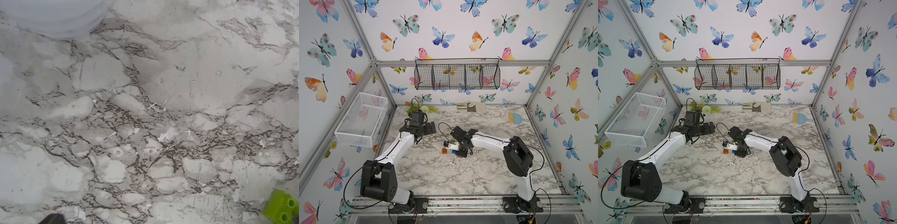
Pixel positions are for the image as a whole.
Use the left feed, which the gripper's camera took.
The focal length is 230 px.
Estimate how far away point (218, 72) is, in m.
0.278
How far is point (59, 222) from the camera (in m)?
0.095
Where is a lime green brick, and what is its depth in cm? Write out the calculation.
Location: (282, 208)
Edges: (271, 222), (294, 198)
Size in pixels = √((294 − 271)² + (222 − 198)²) = 33 px
True size ≈ 3.4 cm
Depth = focal length × true size ÷ size in pixels = 230 × 3.4 ÷ 33 = 23.7 cm
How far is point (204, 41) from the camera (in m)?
0.282
